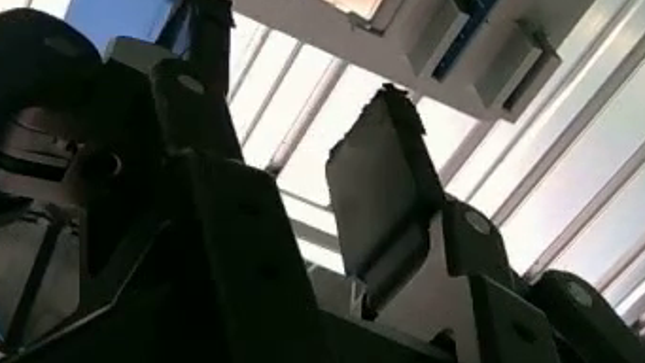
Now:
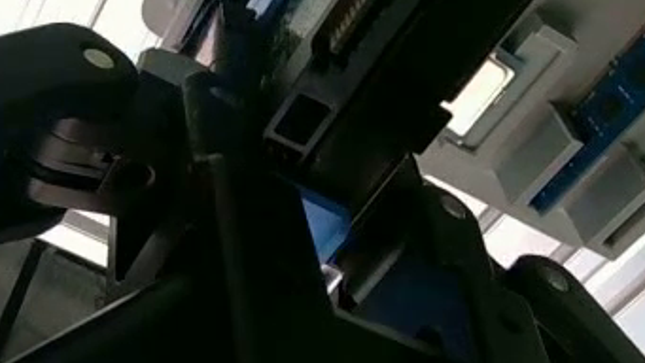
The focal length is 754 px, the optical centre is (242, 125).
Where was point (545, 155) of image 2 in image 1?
[440, 30]
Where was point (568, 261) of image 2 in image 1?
[486, 138]
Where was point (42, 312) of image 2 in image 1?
[62, 295]
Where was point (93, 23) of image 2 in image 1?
out of view
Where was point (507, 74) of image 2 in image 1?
out of view
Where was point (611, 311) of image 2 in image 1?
[533, 183]
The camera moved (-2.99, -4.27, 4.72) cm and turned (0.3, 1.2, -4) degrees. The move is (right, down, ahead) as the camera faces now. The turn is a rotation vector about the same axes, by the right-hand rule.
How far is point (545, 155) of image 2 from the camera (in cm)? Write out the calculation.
In image 1: (440, 30)
Lens distortion: small
Corrected for the turn = (440, 30) rotated by (-0.3, -1.2, 4) degrees = (429, 48)
Parallax in x = 429 - 545 = -116 px
Pixels from centre = 429 - 242 = 187 px
Depth = (focal length × move right - pixels from centre × move ahead) / parallax = (754 × (-2.99) - 187 × 4.72) / (-116) = (-2254.46 - 882.64) / (-116) = -3137.1 / (-116) = 27.0 cm
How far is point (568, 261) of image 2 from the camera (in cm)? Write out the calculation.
In image 1: (486, 138)
Lens distortion: small
Corrected for the turn = (486, 138) rotated by (-0.3, -1.2, 4) degrees = (467, 158)
Parallax in y = 158 - 261 = -103 px
Pixels from centre = 158 - 125 = 33 px
Depth = (focal length × move down - pixels from centre × move ahead) / parallax = (754 × (-4.27) - 33 × 4.72) / (-103) = (-3219.58 - 155.76) / (-103) = -3375.34 / (-103) = 32.8 cm
